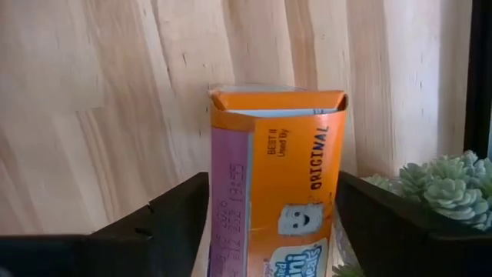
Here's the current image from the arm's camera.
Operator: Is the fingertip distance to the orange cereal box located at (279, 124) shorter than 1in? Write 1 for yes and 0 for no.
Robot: 0
